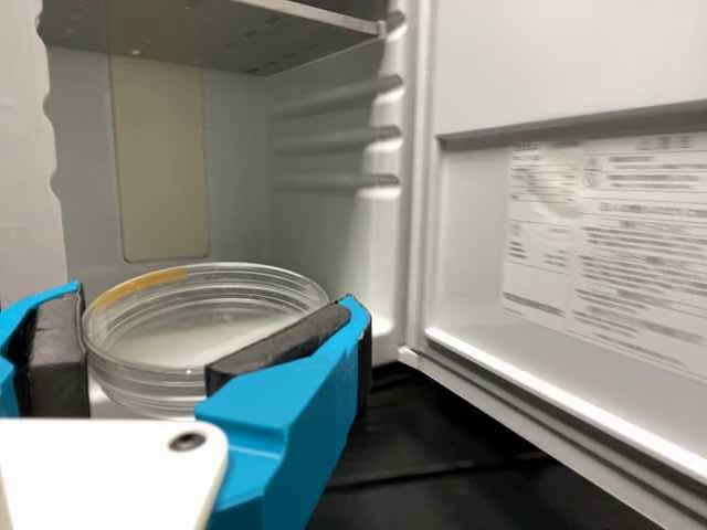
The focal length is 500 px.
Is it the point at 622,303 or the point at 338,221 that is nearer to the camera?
the point at 622,303

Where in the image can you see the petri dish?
(204, 320)

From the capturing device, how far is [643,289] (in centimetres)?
26.2

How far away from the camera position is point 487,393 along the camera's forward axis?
1.289 ft

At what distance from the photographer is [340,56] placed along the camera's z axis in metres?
0.530

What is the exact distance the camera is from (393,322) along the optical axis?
51.1 cm

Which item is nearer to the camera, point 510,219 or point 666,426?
point 666,426

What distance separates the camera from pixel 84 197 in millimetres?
571

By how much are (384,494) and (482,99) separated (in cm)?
29.6

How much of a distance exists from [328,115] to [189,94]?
186mm

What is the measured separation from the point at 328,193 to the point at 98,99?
0.276 m

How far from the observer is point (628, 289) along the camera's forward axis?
0.271 metres

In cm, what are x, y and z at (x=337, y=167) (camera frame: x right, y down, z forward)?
(-1.3, -10.9, 57.0)

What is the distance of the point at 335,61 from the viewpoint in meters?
0.540

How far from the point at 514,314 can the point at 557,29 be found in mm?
187

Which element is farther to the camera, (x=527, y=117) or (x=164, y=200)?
(x=164, y=200)

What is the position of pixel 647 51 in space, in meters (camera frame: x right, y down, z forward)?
(0.151, -0.106, 0.251)

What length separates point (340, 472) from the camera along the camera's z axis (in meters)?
0.391
